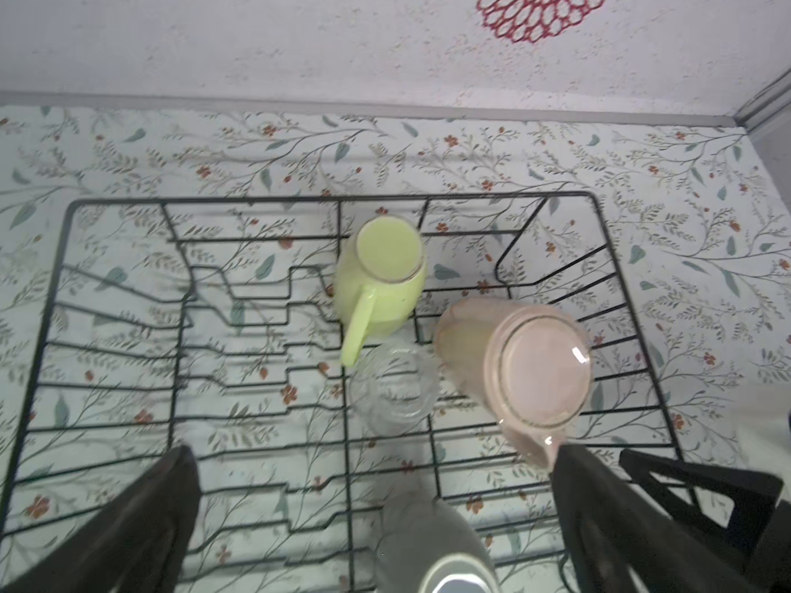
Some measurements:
Prompt: If the yellow-green mug at column 381, row 262 and the pink mug at column 513, row 351 exchange spots in this image, where does the pink mug at column 513, row 351 sit relative to the yellow-green mug at column 381, row 262, right or left?
Response: left

Prompt: Camera's view: is rightward or leftward the way to push the yellow-green mug at column 381, row 262 so it ends up touching the pink mug at column 513, row 351?
Response: rightward

Prompt: Assuming x increases rightward, does the dish rack at column 189, row 340 have a smaller x-coordinate than the image's centre pixel?
Response: yes

